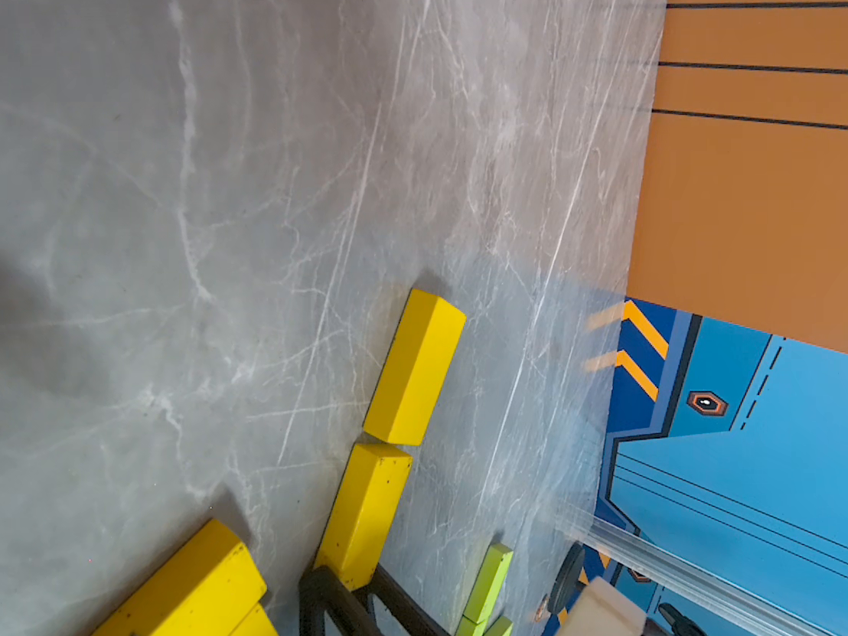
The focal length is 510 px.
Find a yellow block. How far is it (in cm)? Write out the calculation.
Position in the image: (426, 340)
Opposite edges: (389, 442), (441, 298)
Apparent size = √((441 − 389)² + (442 − 298)²) = 153 px
Actual size ≈ 6.0 cm
Distance = focal length × actual size ÷ apparent size = 510 × 6.0 ÷ 153 = 20.0 cm
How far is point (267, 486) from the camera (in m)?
0.18
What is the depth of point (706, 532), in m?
0.83
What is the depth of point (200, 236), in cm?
12.9
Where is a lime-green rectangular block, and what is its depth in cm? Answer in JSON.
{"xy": [497, 556], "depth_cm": 43.5}
